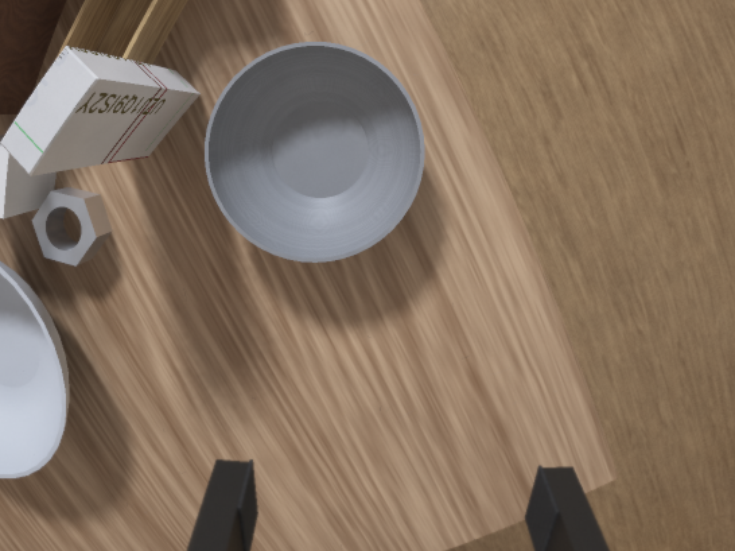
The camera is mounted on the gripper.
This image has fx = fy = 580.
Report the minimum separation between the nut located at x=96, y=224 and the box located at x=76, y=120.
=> 3.6 centimetres
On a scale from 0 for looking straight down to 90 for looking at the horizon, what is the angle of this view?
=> 14 deg
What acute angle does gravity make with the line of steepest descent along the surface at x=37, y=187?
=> 0 deg
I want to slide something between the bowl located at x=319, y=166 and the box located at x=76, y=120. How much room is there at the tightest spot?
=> 2.0 centimetres
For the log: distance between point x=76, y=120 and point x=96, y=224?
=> 11.7 centimetres
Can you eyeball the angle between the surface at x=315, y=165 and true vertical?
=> 90 deg
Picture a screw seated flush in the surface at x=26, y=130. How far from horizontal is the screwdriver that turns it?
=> 90 deg
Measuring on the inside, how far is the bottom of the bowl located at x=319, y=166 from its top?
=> 3.1 centimetres
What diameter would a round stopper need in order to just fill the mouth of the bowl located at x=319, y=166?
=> 10.0 centimetres
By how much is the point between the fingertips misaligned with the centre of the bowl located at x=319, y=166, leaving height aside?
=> 7.7 centimetres
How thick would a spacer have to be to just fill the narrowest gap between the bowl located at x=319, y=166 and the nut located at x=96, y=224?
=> 7.8 centimetres
